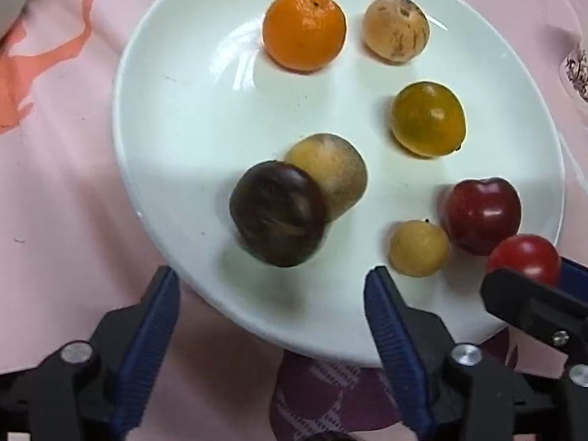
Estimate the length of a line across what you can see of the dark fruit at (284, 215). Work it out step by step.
Actual size ≈ 3.9 cm
Endpoints: (233, 190), (323, 235)
Apparent size = √((323 - 233)² + (235 - 190)²) = 101 px
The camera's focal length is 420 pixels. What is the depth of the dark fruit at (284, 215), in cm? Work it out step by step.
Distance = focal length · actual size / apparent size = 420 · 3.9 / 101 = 16.2 cm
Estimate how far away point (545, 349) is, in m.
0.191
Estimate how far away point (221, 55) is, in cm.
22.7
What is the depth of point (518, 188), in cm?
22.1
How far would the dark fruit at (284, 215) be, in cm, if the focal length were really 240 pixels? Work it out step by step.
Distance = focal length · actual size / apparent size = 240 · 3.9 / 101 = 9.3 cm
